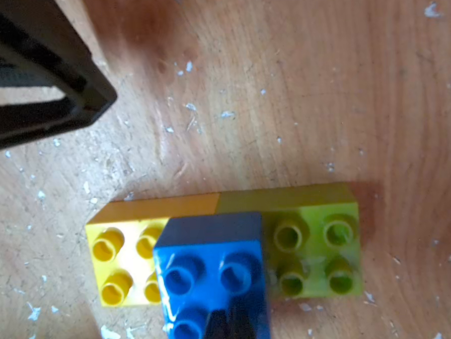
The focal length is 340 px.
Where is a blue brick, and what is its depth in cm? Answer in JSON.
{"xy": [209, 248], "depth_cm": 9.7}
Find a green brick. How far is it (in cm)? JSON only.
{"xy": [310, 216], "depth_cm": 11.5}
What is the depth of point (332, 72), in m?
0.124
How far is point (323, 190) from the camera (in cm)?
12.5
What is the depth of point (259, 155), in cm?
13.2
